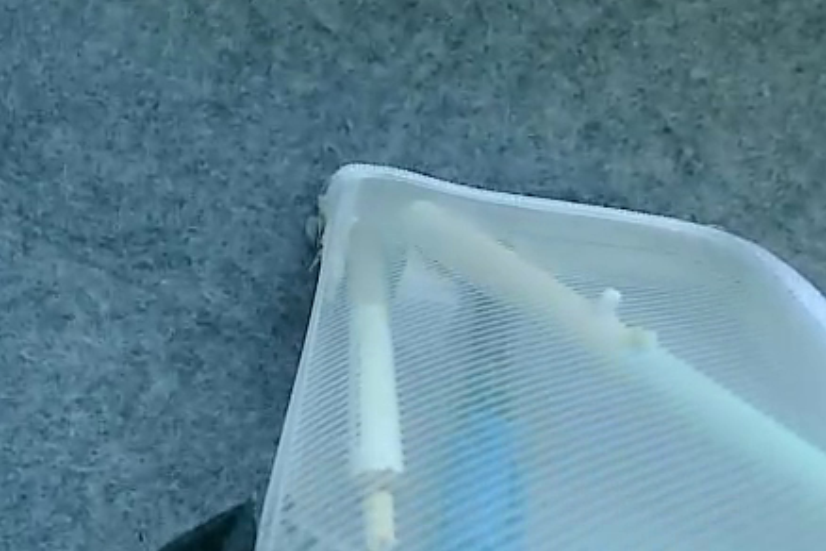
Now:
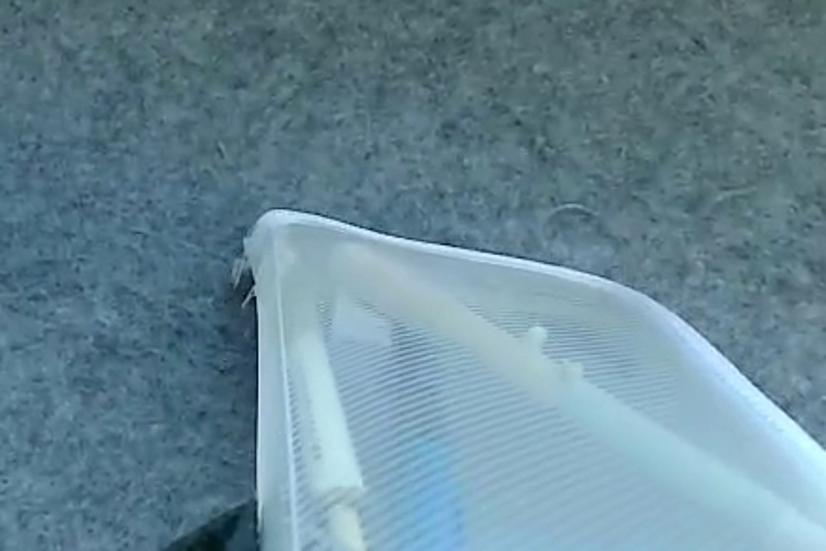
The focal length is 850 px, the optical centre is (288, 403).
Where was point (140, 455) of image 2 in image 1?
[234, 441]
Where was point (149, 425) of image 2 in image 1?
[247, 411]
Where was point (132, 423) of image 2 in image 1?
[229, 407]
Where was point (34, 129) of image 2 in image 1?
[154, 85]
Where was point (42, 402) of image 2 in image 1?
[139, 376]
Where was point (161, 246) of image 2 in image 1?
[275, 224]
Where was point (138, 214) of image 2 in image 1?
[254, 188]
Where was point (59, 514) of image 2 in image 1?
[146, 492]
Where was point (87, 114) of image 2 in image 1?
[210, 74]
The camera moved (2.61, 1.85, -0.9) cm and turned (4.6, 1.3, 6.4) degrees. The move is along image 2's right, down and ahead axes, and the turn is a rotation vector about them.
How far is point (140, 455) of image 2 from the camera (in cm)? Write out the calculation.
Match in image 1: (234, 441)
Lens distortion: small
With the camera's turn undone = (234, 441) rotated by (-4.6, -1.3, -6.4) degrees = (223, 517)
Disparity in x = 223 - 140 = 83 px
Pixels from centre = 223 - 288 = -65 px
Depth = (focal length * move right - pixels from centre * move ahead) / disparity = (850 * 2.61 - (-65) * (-0.9)) / 83 = (2218.5 - 58.5) / 83 = 2160 / 83 = 26.0 cm
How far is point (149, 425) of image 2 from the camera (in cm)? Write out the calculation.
Match in image 1: (247, 411)
Lens distortion: small
With the camera's turn undone = (247, 411) rotated by (-4.6, -1.3, -6.4) degrees = (232, 485)
Disparity in x = 232 - 149 = 83 px
Pixels from centre = 232 - 288 = -56 px
Depth = (focal length * move right - pixels from centre * move ahead) / disparity = (850 * 2.61 - (-56) * (-0.9)) / 83 = (2218.5 - 50.4) / 83 = 2168.1 / 83 = 26.1 cm
